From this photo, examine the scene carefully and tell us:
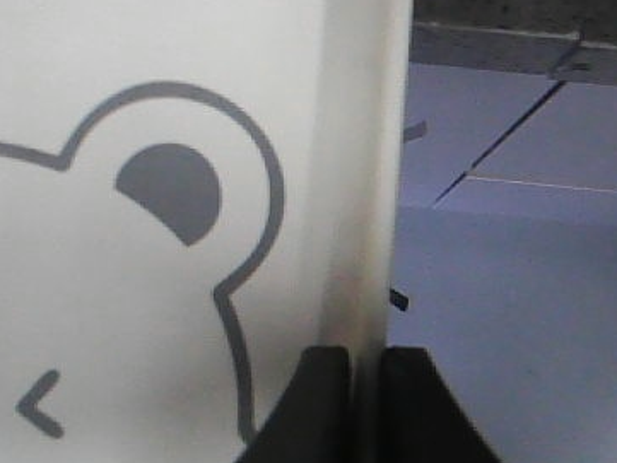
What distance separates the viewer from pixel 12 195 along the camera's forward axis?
0.141m

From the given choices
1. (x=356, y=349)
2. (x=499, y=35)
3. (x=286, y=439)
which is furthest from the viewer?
(x=499, y=35)

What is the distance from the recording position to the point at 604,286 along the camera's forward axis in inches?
38.88

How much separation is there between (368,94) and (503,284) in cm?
89.7

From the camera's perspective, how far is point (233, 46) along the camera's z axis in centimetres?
14.0

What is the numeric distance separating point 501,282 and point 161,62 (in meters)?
0.903

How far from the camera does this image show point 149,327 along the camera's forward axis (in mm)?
139

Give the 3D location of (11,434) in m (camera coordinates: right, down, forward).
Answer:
(-0.047, 0.032, 0.140)

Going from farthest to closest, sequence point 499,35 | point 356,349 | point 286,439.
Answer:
point 499,35 > point 356,349 > point 286,439

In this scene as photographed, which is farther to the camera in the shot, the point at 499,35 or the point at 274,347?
the point at 499,35

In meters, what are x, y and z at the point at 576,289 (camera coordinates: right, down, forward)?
(0.319, 0.069, 0.993)

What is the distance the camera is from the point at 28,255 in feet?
0.461

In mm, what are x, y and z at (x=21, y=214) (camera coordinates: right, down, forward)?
(-46, -3, 141)

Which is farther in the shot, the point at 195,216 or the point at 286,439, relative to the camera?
the point at 195,216

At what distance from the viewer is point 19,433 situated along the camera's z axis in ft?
0.458

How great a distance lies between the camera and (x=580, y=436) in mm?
993

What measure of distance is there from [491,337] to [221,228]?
2.979 feet

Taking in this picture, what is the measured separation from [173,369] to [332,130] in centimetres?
4.6

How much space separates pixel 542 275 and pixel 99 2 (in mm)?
916

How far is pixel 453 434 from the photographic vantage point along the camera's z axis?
0.092 metres

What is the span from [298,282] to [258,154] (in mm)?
22

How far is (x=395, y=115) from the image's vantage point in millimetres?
129

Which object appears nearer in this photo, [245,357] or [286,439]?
[286,439]
